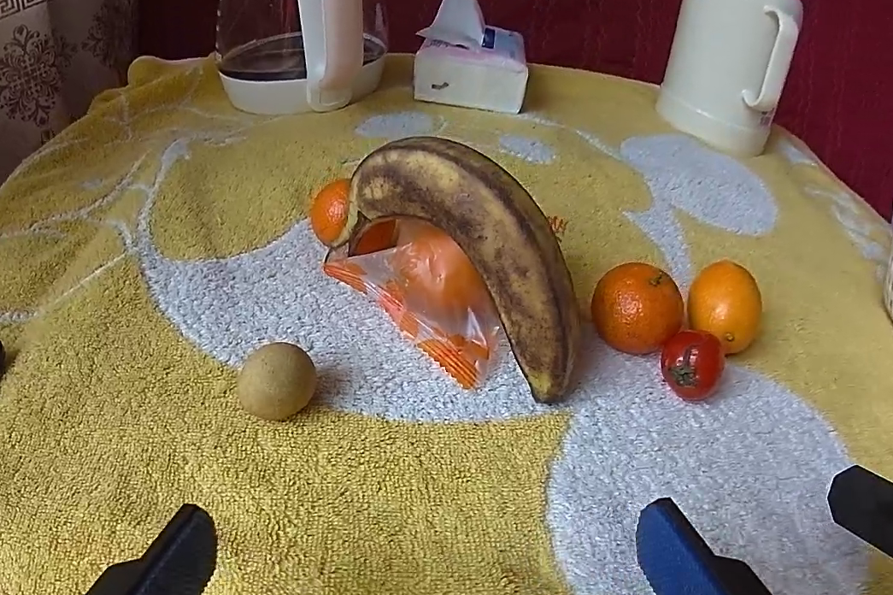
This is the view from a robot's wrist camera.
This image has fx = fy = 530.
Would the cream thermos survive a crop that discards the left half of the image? Yes
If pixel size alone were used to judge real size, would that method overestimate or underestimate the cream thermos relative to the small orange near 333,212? Underestimate
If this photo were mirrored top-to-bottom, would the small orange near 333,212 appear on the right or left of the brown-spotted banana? Left
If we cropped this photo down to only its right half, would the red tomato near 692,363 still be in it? Yes
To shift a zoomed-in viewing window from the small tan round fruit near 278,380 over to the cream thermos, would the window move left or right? Right
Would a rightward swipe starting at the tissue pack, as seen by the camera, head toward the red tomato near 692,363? Yes
